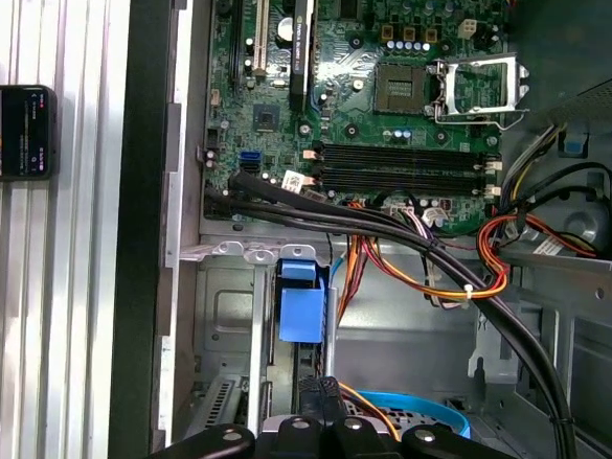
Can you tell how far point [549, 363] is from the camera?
around 0.240 metres

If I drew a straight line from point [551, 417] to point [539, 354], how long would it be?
around 0.034 metres

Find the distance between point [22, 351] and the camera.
around 0.350 metres

